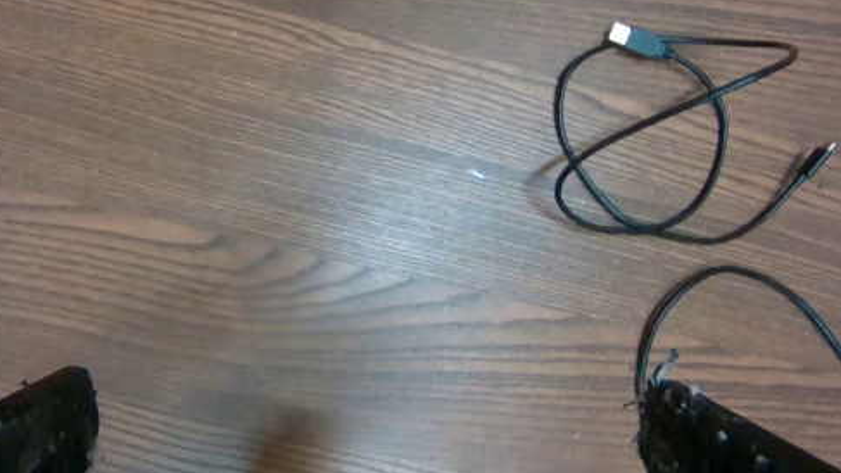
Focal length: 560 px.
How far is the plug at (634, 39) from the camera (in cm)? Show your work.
True size ≈ 4.3 cm
Opposite edges: (610, 31), (667, 50)
Size in pixels = √((667 − 610)² + (50 − 31)²) = 60 px
Depth = focal length × true size ÷ size in pixels = 560 × 4.3 ÷ 60 = 40.1 cm
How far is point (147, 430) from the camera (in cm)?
36.0
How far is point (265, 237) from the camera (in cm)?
37.8
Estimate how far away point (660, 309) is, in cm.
39.8
